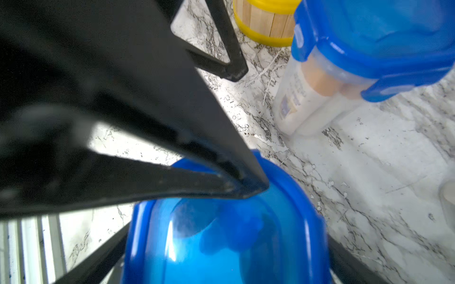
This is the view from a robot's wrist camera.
I need to move sideways to line up with the blue lid at pixel <389, 40>, and the move is 0.09 m right.
On the wrist cam picture, the blue lid at pixel <389, 40> is away from where the fingers aim, vertically, by 0.09 m up.
